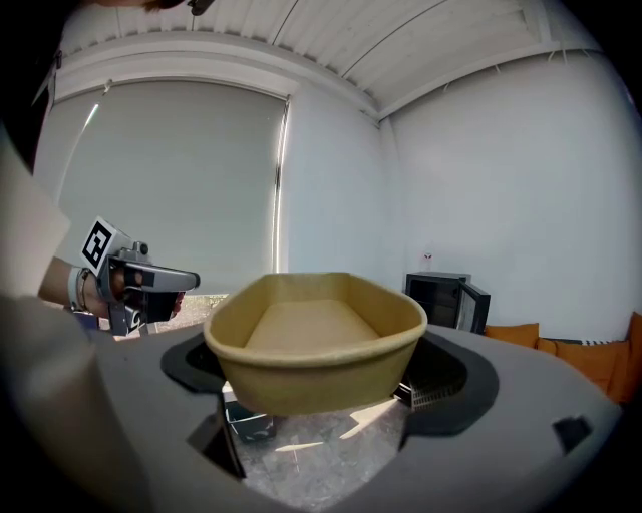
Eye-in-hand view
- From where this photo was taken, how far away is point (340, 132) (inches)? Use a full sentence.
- The distance from the camera to point (340, 132) is 42.9 in.
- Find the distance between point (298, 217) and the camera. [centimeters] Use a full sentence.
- The range from the camera to point (298, 217) is 90.0 cm.
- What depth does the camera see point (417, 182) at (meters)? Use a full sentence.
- Along the camera's viewing axis, point (417, 182) is 1.166 m out.
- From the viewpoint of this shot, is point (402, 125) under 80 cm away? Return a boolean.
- false
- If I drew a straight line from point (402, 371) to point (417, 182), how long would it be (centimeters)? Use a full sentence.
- A straight line from point (402, 371) to point (417, 182) would be 154.7 cm long.
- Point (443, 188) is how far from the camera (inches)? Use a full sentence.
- Point (443, 188) appears at a camera distance of 38.5 in.
